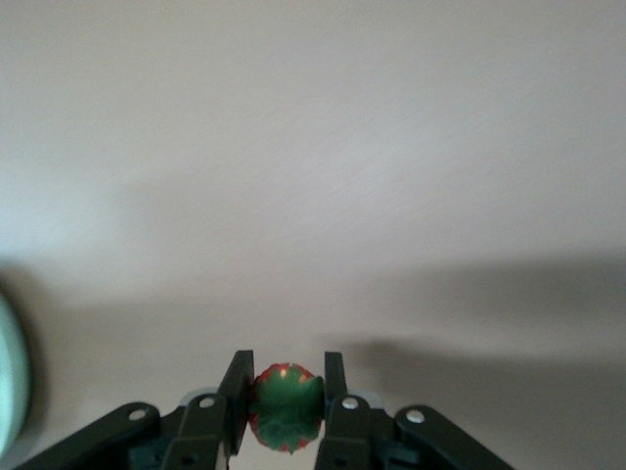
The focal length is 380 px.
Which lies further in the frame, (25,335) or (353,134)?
(25,335)

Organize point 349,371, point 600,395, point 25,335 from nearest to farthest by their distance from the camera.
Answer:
point 600,395 < point 349,371 < point 25,335

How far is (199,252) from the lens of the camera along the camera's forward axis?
26.1 centimetres

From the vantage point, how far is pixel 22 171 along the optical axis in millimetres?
321

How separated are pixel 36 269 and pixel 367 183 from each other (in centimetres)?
29.4

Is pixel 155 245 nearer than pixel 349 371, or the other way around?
pixel 349 371

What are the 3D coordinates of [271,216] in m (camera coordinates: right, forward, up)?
(-0.028, 0.240, 0.012)

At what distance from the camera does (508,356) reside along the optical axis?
0.196 meters

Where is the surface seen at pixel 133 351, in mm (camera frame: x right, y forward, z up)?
(-139, 288, -88)

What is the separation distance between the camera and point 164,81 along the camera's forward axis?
10.40 inches

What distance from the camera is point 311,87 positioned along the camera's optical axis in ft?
0.744

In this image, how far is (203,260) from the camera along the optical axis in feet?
0.855

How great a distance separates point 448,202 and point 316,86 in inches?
4.05

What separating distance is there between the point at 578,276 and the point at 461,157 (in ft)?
0.269

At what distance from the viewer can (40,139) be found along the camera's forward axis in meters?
0.311

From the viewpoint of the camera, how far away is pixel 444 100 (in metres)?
0.201

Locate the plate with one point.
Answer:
(9, 377)

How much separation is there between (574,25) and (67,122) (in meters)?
0.344
